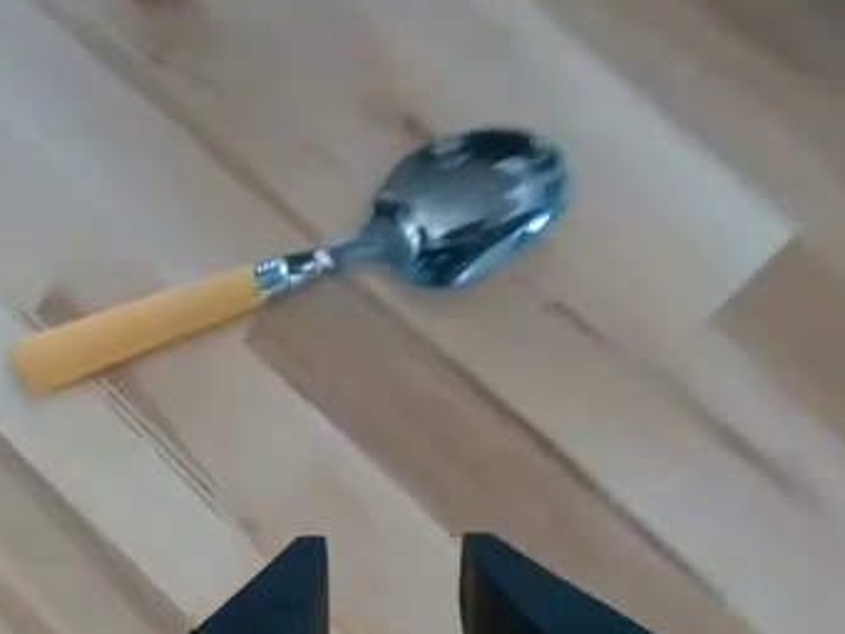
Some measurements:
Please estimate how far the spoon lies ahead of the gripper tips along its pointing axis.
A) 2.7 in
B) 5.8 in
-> B
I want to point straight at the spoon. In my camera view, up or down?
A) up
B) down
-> A
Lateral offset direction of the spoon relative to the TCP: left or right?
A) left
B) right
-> B
